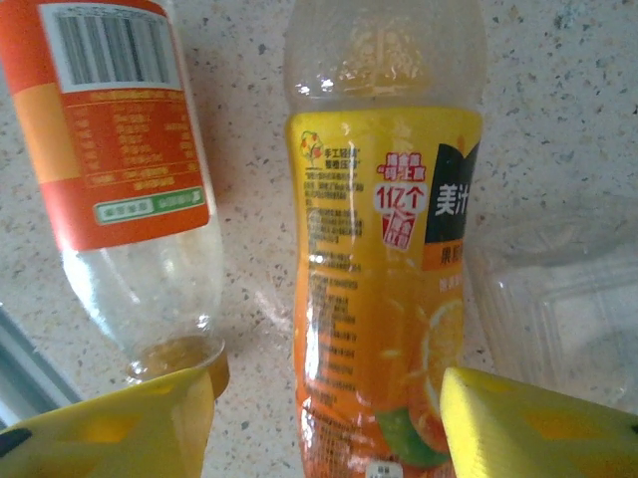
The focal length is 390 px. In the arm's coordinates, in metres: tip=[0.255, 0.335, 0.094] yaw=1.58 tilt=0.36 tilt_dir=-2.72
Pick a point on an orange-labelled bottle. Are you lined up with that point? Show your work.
Orange-labelled bottle: at (130, 149)
Where the gripper would land: (337, 351)
Gap right in the image ≈ -0.066 m
Gap up in the image ≈ 0.060 m
Image right, in the arm's axes = (cos(yaw), sin(yaw)) = (cos(1.58), sin(1.58)) = (-0.009, 1.000)
Image up, in the arm's axes = (-sin(yaw), cos(yaw)) = (-1.000, -0.009)
Move = gap right × image right + gap up × image up = -0.066 × (-0.009, 1.000) + 0.060 × (-1.000, -0.009) = (-0.059, -0.067) m
Target = tip + move = (0.255, 0.335) + (-0.059, -0.067) = (0.196, 0.268) m
Distance to move = √((-0.059)² + (-0.067)²) = 0.089 m
Lined up (within 0.02 m)? 0.089 ≥ 0.02, so no
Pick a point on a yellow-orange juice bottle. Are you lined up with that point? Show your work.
Yellow-orange juice bottle: at (379, 299)
Where the gripper would land: (337, 351)
Gap right in the image ≈ 0.011 m
Gap up in the image ≈ 0.016 m
Image right, in the arm's axes = (cos(yaw), sin(yaw)) = (cos(1.58), sin(1.58)) = (-0.009, 1.000)
Image up, in the arm's axes = (-sin(yaw), cos(yaw)) = (-1.000, -0.009)
Move = gap right × image right + gap up × image up = 0.011 × (-0.009, 1.000) + 0.016 × (-1.000, -0.009) = (-0.016, 0.011) m
Target = tip + move = (0.255, 0.335) + (-0.016, 0.011) = (0.239, 0.346) m
Distance to move = √((-0.016)² + 0.011²) = 0.019 m
Lined up (within 0.02 m)? 0.019 < 0.02, so yes
